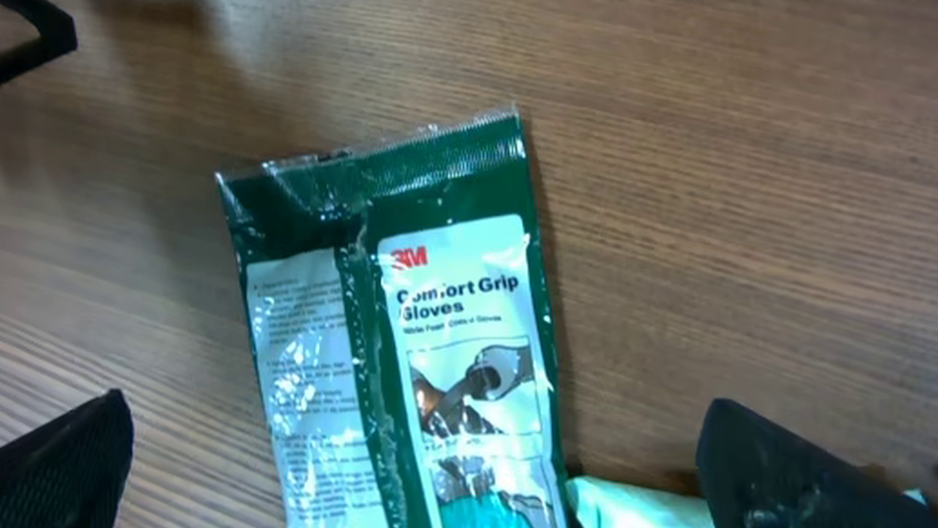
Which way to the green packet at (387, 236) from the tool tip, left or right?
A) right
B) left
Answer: B
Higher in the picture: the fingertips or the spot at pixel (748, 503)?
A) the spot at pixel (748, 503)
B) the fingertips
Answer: B
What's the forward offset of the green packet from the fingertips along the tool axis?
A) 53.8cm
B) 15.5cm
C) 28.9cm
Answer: B
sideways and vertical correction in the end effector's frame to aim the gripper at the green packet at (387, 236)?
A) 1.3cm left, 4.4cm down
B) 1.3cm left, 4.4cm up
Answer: A
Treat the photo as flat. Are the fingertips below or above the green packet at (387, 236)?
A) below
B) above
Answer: A
